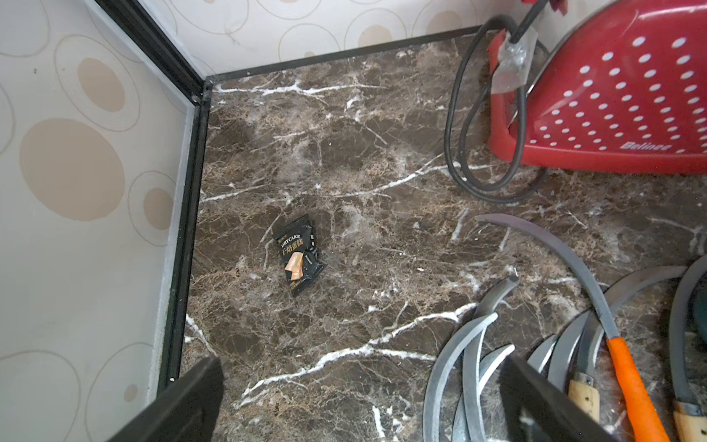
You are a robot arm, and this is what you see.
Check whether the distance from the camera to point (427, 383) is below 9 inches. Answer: no
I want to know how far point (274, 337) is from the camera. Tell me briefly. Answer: From the viewpoint of this photo, point (274, 337) is 13.0 inches away.
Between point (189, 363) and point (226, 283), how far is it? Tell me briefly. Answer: The vector from point (226, 283) to point (189, 363) has a length of 3.6 inches.
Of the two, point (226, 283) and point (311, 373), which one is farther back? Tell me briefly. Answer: Seen from the camera, of point (226, 283) and point (311, 373) the further one is point (226, 283).
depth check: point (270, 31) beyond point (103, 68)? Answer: yes
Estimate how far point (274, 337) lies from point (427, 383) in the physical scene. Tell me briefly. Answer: Point (274, 337) lies at a distance from point (427, 383) of about 6.8 inches.
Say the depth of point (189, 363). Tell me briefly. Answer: The distance from the camera to point (189, 363) is 13.3 inches.
